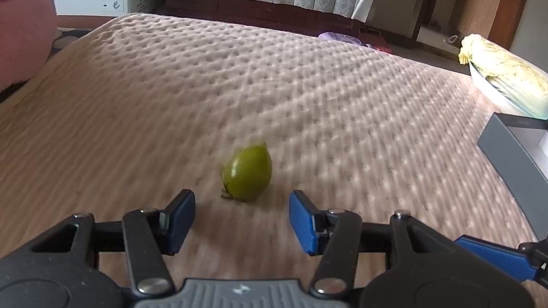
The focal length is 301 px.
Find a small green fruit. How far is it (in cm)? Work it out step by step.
Location: (246, 171)
Opposite edges: (240, 149), (253, 200)
Size in pixels = sqrt((253 - 240)^2 + (200 - 149)^2) = 53 px
True size ≈ 3.1 cm
Distance from the camera = focal length * true size / size in pixels = 301 * 3.1 / 53 = 17.6 cm
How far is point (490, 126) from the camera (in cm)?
23.2
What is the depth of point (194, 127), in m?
0.226
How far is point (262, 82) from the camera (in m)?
0.291
